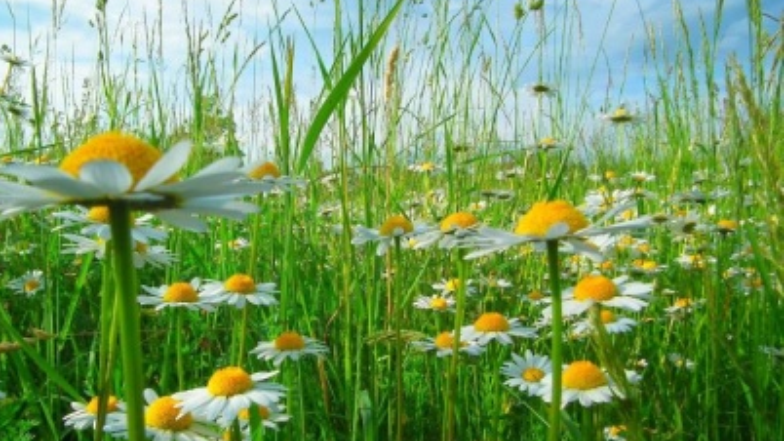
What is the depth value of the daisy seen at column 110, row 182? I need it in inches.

~7 inches

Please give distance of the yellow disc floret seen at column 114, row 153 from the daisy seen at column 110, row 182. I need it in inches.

~1 inch

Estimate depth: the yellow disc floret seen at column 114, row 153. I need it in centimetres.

~19 centimetres

